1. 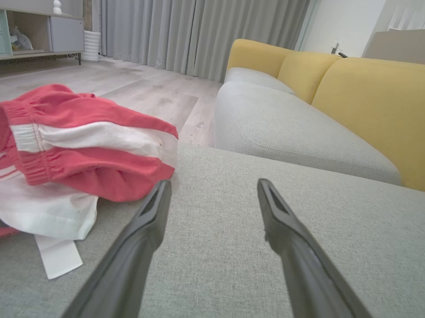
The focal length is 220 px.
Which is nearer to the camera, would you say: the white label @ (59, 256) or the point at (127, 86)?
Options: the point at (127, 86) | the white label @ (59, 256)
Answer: the white label @ (59, 256)
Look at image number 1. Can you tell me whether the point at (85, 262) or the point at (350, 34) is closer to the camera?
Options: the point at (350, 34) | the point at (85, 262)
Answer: the point at (85, 262)
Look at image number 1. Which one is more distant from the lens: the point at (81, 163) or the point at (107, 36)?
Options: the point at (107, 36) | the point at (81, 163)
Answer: the point at (107, 36)
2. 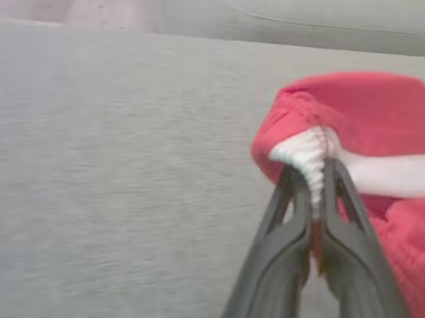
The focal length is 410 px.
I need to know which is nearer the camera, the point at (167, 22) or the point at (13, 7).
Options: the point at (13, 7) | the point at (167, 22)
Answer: the point at (167, 22)
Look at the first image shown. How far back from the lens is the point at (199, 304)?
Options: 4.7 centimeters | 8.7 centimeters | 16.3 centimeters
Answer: 16.3 centimeters
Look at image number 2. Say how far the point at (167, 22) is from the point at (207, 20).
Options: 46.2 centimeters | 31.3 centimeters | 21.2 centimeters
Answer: 21.2 centimeters
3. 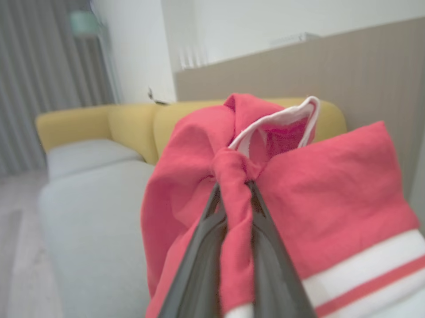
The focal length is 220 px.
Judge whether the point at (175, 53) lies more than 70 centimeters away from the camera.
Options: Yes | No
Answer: Yes
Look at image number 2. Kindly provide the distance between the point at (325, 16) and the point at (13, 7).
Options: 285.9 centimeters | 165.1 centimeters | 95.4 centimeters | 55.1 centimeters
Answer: 95.4 centimeters
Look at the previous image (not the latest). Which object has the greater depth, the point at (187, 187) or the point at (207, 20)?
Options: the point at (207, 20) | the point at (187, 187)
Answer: the point at (207, 20)
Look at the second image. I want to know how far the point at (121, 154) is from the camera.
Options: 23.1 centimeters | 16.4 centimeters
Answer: 23.1 centimeters
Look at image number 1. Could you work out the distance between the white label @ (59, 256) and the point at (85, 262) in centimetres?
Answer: 2.1 centimeters
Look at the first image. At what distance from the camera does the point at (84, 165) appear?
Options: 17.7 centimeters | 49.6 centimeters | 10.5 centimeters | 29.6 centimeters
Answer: 17.7 centimeters
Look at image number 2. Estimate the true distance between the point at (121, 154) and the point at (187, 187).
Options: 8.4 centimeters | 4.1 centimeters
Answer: 4.1 centimeters
